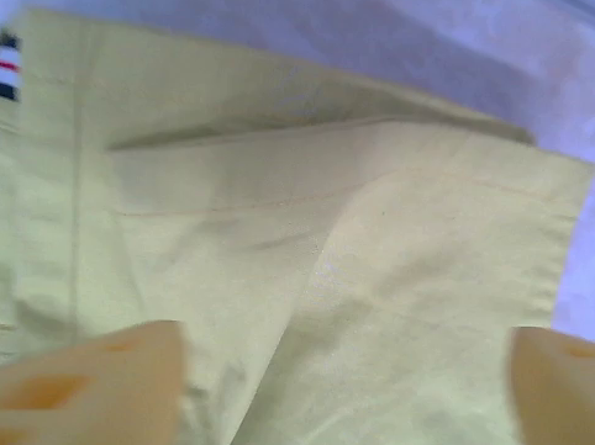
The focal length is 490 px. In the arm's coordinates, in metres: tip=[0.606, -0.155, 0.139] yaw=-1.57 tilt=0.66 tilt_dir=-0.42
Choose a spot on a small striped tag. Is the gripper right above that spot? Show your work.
Small striped tag: pixel (4, 68)
Where the gripper would land: (282, 302)
Gap right in the image ≈ -0.092 m
Gap up in the image ≈ 0.076 m
Image right, in the arm's axes = (cos(yaw), sin(yaw)) = (cos(-1.57), sin(-1.57)) = (0.001, -1.000)
Image up, in the arm's axes = (-sin(yaw), cos(yaw)) = (1.000, 0.001)
Move = gap right · image right + gap up · image up = -0.092 · (0.001, -1.000) + 0.076 · (1.000, 0.001) = (0.076, 0.092) m
Goal = tip + move = (0.606, -0.155) + (0.076, 0.092) = (0.682, -0.063) m
Length of the move = √(0.076² + 0.092²) = 0.119 m
Lined up (within 0.02 m)? 0.119 ≥ 0.02, so no
